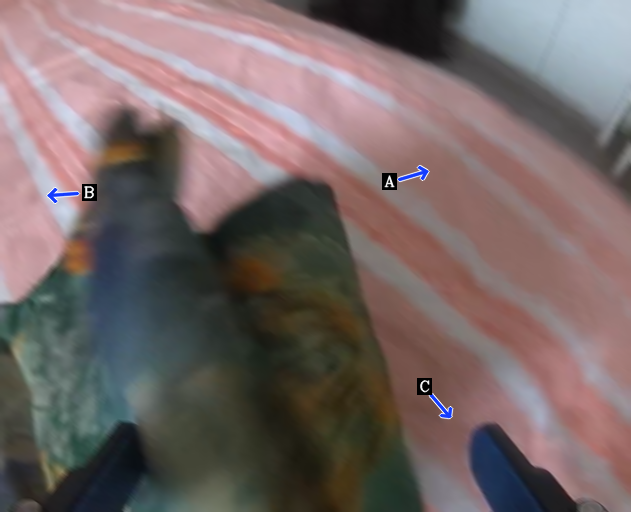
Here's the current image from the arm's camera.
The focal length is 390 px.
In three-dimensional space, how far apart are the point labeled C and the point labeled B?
around 49.7cm
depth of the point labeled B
around 39.9cm
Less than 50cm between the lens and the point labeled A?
yes
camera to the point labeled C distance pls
around 27.9cm
